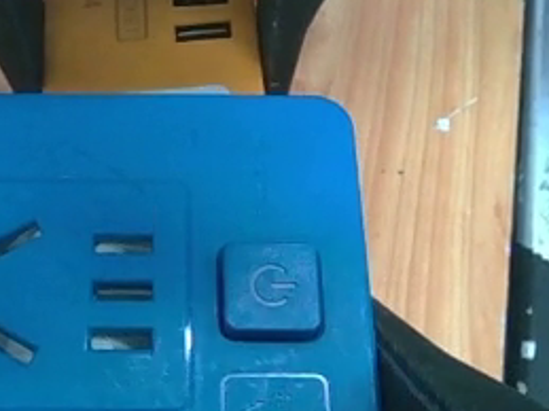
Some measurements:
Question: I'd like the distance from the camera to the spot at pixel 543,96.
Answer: 25.9 centimetres

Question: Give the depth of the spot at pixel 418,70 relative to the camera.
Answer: 25.9 centimetres

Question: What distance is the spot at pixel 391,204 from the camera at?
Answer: 23.7 centimetres

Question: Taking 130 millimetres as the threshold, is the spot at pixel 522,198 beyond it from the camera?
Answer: yes

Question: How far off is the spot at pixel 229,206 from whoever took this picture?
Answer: 11.9 centimetres

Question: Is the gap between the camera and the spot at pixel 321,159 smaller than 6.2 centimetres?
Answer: no

